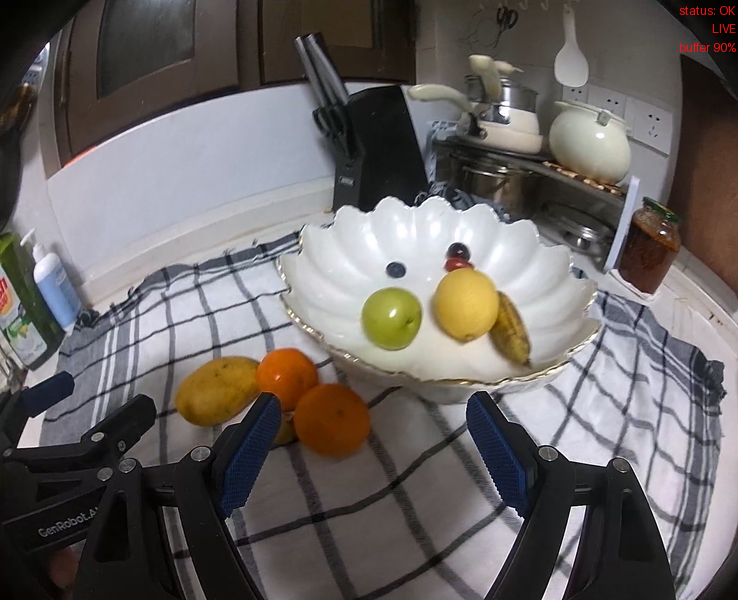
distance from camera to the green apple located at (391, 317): 209mm
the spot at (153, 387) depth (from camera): 209mm
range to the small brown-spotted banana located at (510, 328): 207mm
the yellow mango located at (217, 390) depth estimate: 176mm
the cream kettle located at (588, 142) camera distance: 284mm
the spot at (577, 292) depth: 214mm
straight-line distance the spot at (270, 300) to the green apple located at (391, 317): 159mm
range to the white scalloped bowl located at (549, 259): 263mm
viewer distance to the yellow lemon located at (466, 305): 211mm
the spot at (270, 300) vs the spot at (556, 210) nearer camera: the spot at (270, 300)
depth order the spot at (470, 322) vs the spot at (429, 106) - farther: the spot at (429, 106)
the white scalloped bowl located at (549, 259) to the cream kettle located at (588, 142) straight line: 256mm
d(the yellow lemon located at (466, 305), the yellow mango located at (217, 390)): 196mm
